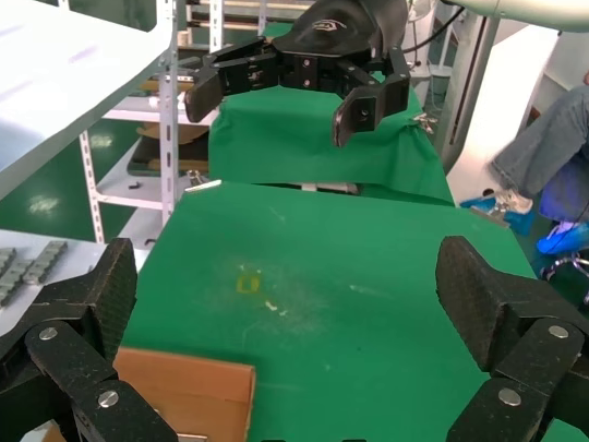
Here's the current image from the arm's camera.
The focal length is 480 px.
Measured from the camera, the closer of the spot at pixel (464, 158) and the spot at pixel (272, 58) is the spot at pixel (272, 58).
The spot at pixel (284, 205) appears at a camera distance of 88 centimetres.
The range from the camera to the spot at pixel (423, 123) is 136 centimetres.
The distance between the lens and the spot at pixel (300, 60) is 34 centimetres.
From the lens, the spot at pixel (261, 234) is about 80 centimetres away.
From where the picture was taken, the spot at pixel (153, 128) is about 211 centimetres away.
